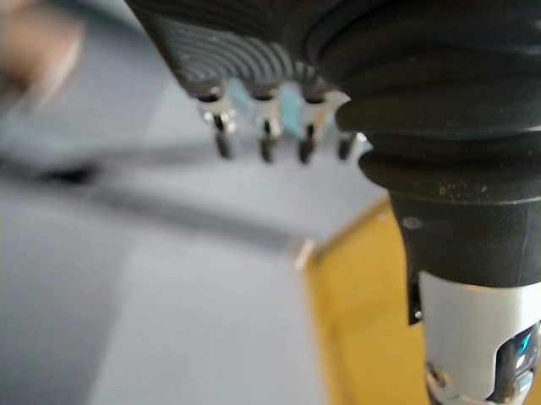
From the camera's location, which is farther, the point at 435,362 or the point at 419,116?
the point at 435,362

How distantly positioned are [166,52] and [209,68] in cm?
1.2

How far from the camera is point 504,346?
7.6 cm

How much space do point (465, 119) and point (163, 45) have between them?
7.5 centimetres

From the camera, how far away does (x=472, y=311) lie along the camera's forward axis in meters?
0.074

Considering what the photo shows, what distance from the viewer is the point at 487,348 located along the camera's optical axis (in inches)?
2.96

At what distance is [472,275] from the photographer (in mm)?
72

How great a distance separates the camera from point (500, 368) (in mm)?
78

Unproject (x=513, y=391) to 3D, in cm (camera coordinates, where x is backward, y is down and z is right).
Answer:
(-7.7, 5.5, 7.2)

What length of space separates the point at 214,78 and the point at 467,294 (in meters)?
0.100

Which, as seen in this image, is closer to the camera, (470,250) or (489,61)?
(489,61)

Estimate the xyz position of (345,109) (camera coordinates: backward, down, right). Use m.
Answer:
(-0.063, -0.025, 0.016)

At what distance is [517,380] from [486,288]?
0.035 metres

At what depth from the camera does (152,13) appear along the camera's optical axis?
93 mm

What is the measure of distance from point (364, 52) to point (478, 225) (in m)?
0.051

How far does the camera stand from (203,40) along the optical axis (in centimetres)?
6.6

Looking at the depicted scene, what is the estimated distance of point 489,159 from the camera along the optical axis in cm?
5.2

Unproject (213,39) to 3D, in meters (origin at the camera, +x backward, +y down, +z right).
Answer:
(-0.065, -0.043, -0.016)

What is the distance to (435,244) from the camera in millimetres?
76

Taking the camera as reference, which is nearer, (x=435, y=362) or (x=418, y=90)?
(x=418, y=90)

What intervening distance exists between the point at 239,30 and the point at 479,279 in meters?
0.090
